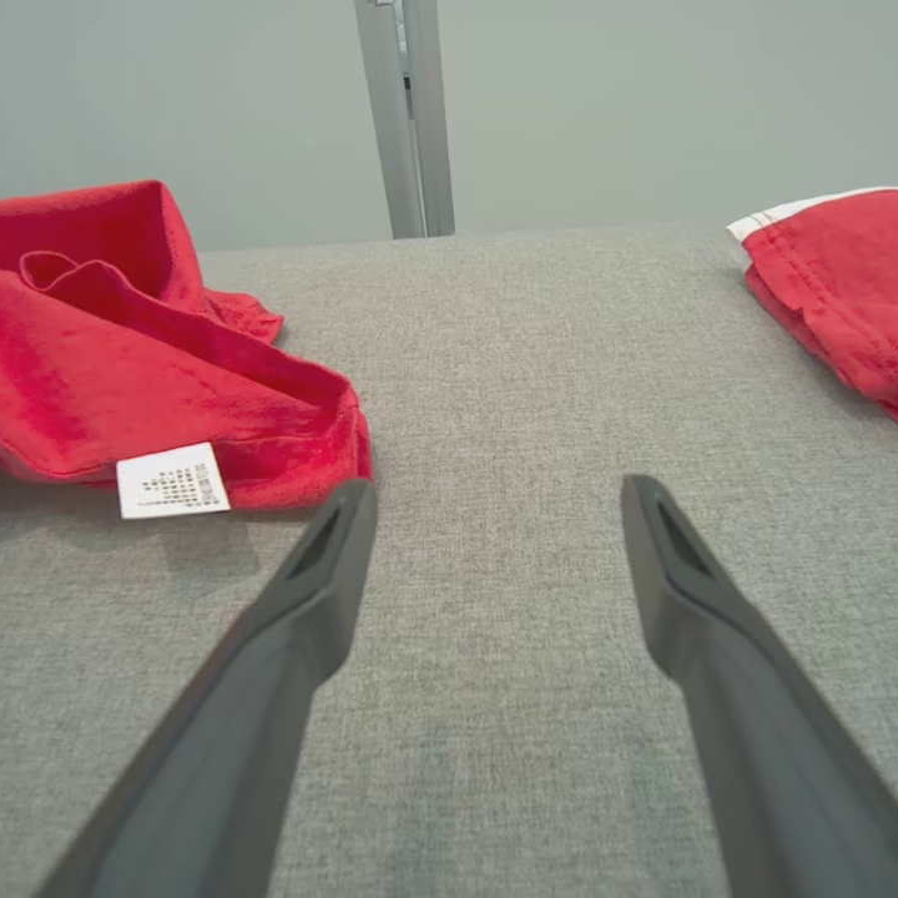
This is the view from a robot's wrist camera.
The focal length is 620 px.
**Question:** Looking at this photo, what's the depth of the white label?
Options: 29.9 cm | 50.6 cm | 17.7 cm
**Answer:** 17.7 cm

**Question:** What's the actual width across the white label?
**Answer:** 2.7 cm

